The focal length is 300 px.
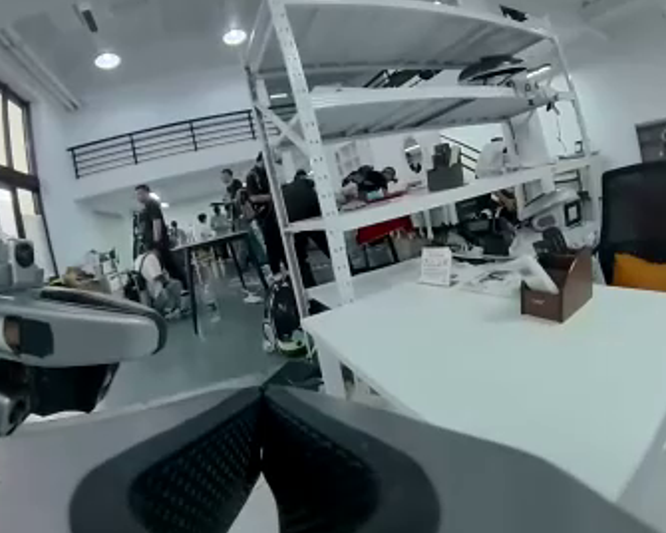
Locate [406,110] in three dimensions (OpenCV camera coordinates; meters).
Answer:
(0.387, -0.758, 1.389)

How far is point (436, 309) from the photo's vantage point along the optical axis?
2.626 ft

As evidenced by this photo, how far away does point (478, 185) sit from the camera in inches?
48.73

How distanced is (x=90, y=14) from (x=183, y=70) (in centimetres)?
263.7

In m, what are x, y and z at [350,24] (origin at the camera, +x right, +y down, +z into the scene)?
(0.129, -1.084, 1.139)

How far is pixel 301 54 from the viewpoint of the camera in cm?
132.5

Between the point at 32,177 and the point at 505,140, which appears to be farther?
the point at 32,177

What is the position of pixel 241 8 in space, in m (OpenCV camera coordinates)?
(-1.328, -4.280, 3.797)

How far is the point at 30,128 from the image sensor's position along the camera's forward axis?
3547 mm

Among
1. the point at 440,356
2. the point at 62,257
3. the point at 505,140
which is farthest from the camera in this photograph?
the point at 62,257

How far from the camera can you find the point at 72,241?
176.94 inches

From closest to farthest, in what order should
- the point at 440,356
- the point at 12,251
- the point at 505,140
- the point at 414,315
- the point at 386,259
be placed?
the point at 12,251, the point at 440,356, the point at 414,315, the point at 505,140, the point at 386,259

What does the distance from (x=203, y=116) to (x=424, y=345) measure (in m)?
6.588

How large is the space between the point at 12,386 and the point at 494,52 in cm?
264.8

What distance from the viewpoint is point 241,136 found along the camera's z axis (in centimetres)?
591.4

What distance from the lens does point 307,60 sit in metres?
1.402

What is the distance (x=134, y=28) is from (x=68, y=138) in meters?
2.873

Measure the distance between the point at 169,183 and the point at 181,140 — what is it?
998 millimetres

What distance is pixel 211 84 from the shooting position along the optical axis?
5468 millimetres

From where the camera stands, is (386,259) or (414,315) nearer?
(414,315)

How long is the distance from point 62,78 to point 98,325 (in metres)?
6.939

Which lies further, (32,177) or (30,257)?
(32,177)

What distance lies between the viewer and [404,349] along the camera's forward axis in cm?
63.7
